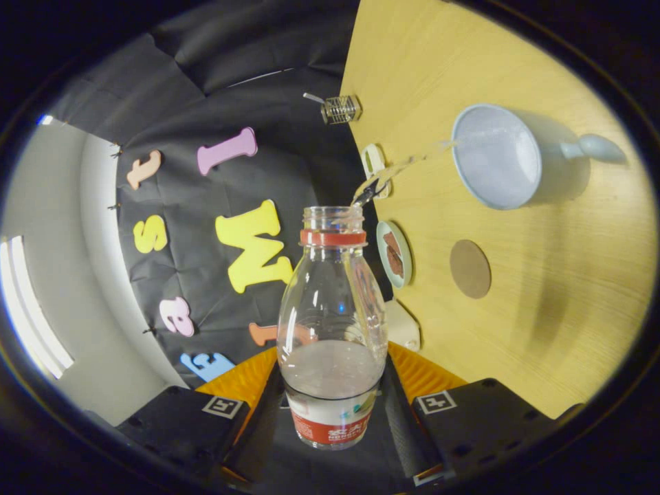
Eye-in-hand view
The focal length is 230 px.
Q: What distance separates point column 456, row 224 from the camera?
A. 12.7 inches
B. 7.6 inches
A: A.
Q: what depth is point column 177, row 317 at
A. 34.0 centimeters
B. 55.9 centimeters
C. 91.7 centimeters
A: C.
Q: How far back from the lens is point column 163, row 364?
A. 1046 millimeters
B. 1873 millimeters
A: A.
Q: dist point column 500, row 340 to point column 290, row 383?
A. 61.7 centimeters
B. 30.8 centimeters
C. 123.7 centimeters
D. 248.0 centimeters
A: B.
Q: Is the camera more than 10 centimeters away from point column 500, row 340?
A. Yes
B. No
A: A.
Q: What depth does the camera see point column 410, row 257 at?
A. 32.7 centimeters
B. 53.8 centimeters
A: B.
